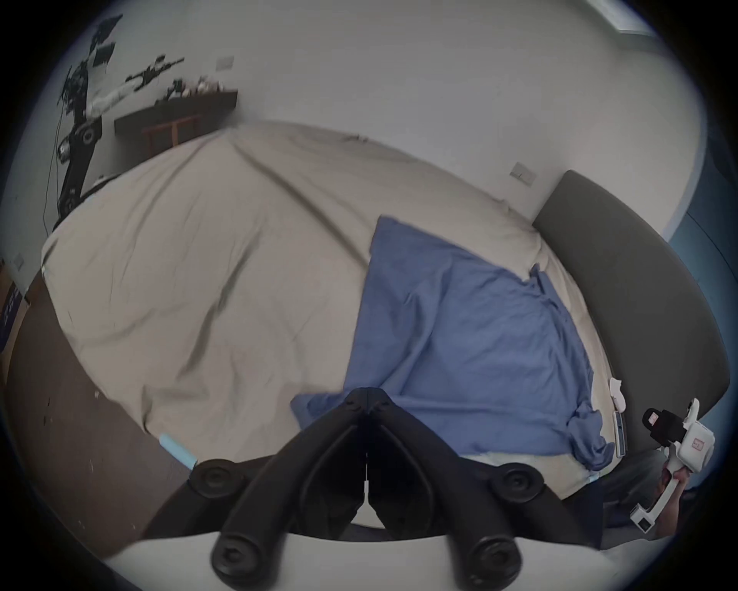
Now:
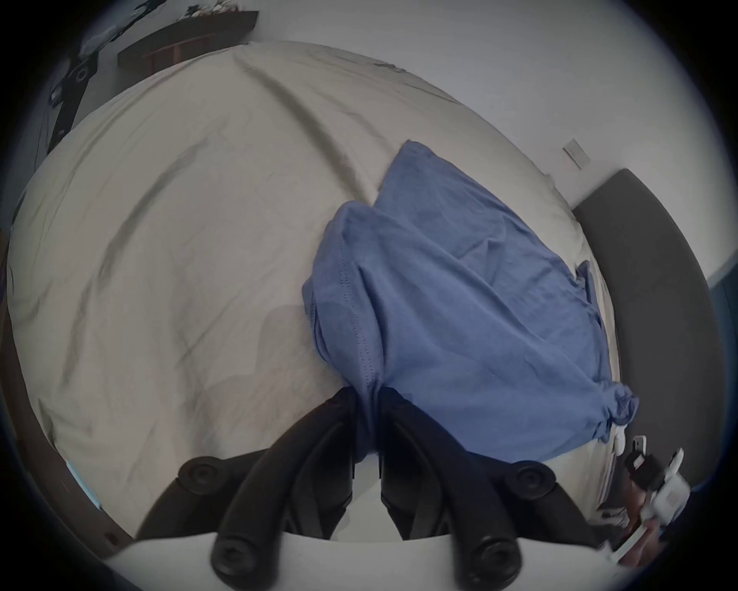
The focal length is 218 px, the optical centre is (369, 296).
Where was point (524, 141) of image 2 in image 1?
[476, 176]
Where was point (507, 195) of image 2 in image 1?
[456, 234]
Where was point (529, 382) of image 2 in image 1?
[484, 345]
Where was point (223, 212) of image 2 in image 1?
[295, 273]
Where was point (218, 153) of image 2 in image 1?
[276, 238]
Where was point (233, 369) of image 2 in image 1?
[321, 341]
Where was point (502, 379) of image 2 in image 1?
[461, 343]
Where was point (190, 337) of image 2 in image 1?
[296, 330]
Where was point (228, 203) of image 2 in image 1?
[296, 269]
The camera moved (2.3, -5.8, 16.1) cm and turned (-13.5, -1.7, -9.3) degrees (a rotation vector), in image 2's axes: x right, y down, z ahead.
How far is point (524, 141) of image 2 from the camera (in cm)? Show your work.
Match in image 1: (476, 176)
Lens distortion: too large to triangulate
Depth by eye: about 76.6 cm
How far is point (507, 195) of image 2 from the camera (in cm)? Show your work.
Match in image 1: (456, 234)
Lens distortion: too large to triangulate
Depth by eye: about 34.6 cm
